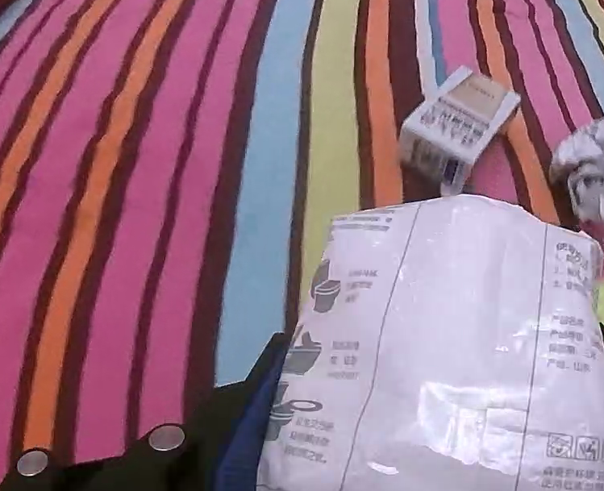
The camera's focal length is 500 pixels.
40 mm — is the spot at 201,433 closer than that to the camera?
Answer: No
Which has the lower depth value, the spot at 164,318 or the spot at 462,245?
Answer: The spot at 462,245
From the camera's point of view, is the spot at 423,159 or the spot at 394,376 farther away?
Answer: The spot at 423,159
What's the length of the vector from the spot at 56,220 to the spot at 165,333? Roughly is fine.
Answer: ~97 mm
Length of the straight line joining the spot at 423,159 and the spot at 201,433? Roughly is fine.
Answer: ~229 mm
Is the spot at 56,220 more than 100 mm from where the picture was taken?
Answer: Yes
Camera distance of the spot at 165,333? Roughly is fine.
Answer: ~231 mm
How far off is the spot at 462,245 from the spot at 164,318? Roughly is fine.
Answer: ~169 mm
